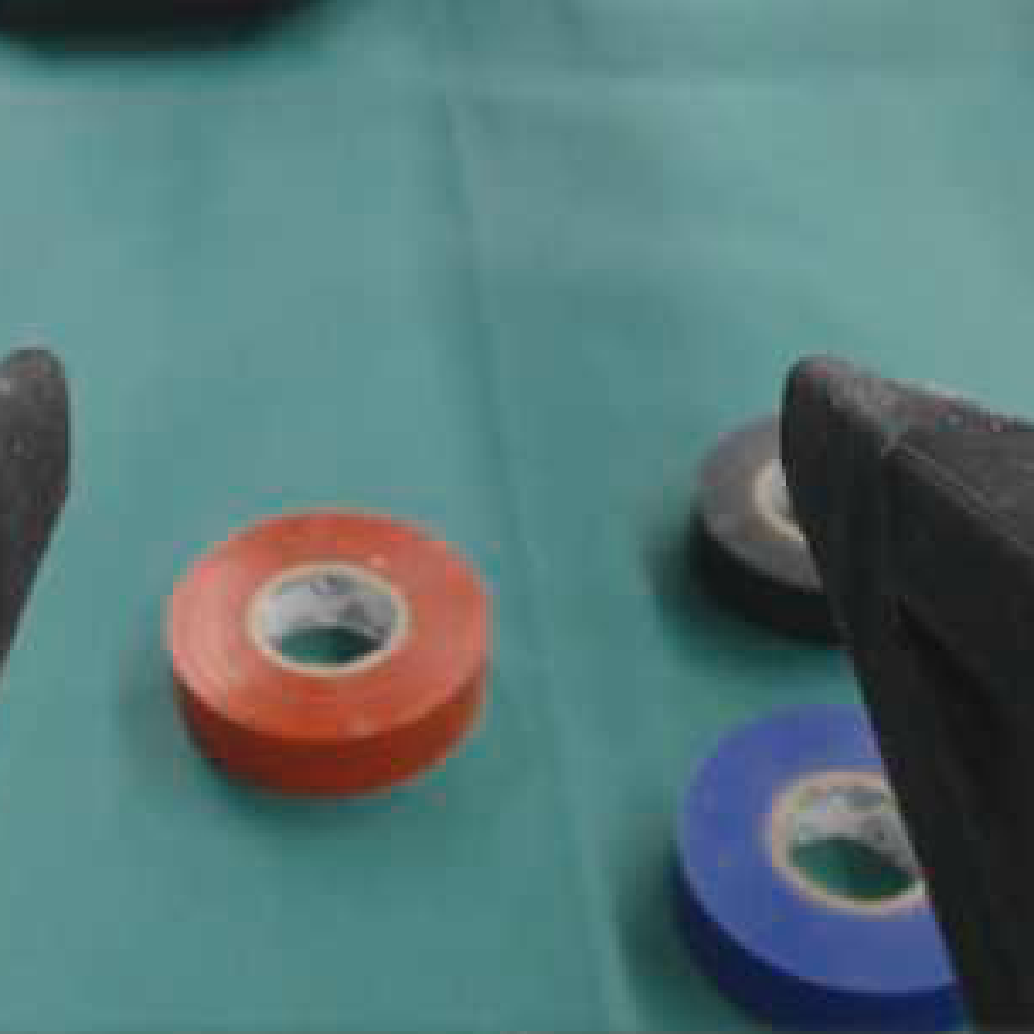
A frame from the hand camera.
1. Depth comparison between the blue tape roll near column 804, row 903 and the red tape roll near column 328, row 637: which is farther? Answer in a sentence.
From the camera's viewpoint, the farther of the blue tape roll near column 804, row 903 and the red tape roll near column 328, row 637 is the red tape roll.
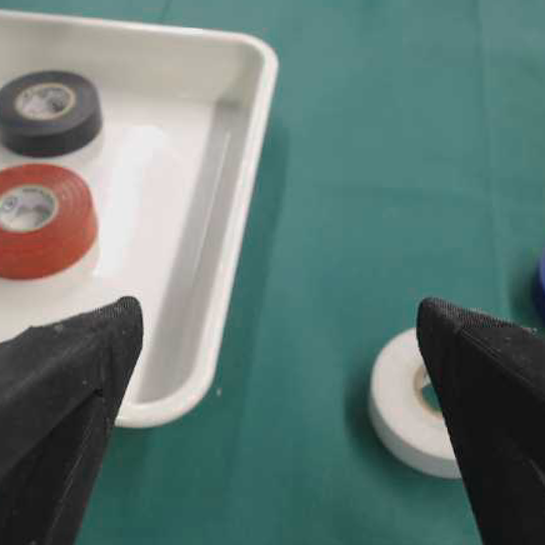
2. Depth comparison between the red tape roll near column 28, row 218 and the white tape roll near column 409, row 425: which is farther? Answer in a sentence.
From the camera's viewpoint, the farther of the red tape roll near column 28, row 218 and the white tape roll near column 409, row 425 is the red tape roll.
